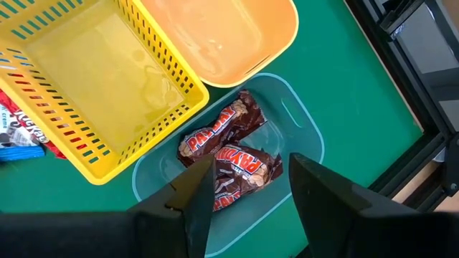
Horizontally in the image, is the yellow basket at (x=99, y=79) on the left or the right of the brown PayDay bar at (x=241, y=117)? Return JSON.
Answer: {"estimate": "left"}
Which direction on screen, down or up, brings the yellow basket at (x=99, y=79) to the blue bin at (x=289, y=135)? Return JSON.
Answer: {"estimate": "down"}
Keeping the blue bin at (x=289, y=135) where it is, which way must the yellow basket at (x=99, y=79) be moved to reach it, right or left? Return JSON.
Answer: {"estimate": "right"}
